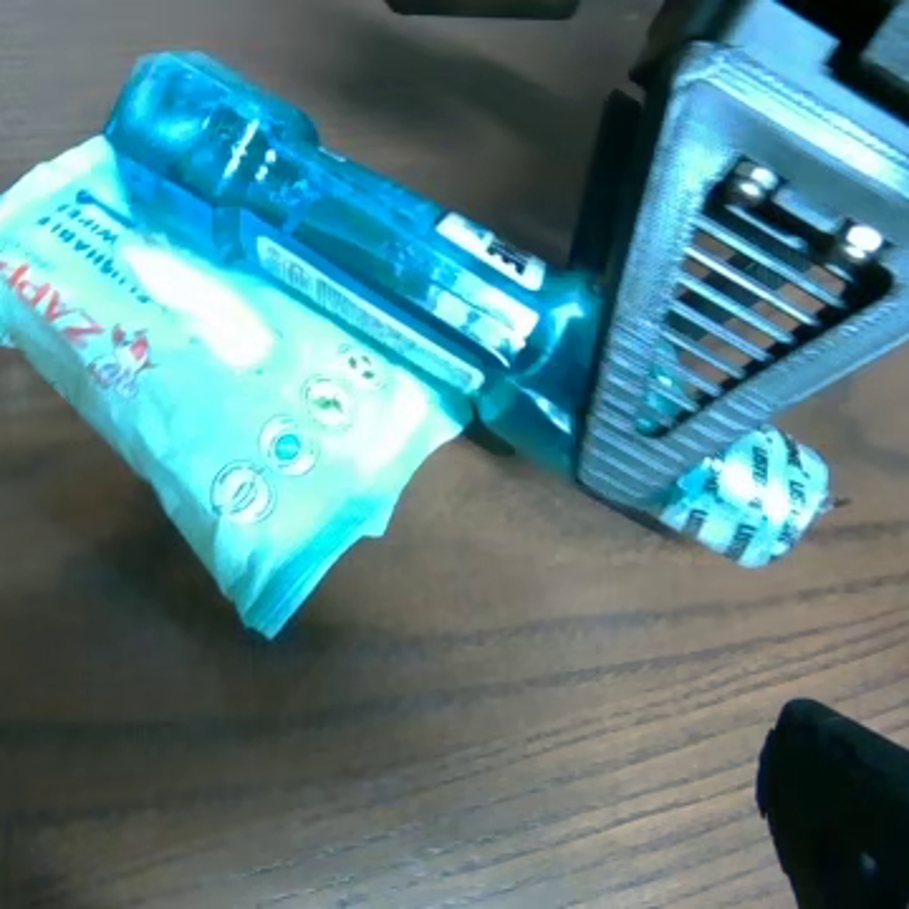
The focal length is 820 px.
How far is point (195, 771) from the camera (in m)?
0.183
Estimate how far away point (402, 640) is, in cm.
20.3
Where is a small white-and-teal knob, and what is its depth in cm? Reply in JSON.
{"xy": [746, 493], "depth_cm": 17.2}
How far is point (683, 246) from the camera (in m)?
0.136
